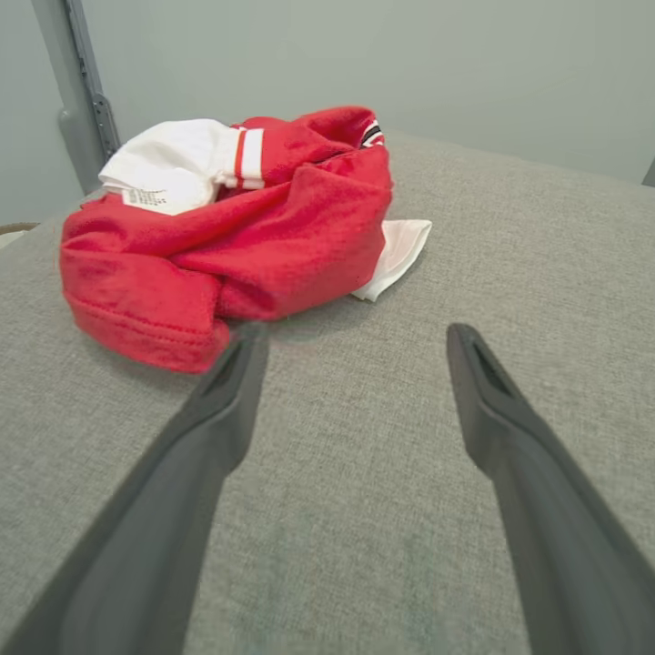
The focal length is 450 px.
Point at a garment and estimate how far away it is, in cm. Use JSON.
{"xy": [255, 256], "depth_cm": 19.8}
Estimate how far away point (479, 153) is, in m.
0.409
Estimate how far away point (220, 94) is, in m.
0.754
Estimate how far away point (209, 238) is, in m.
0.211
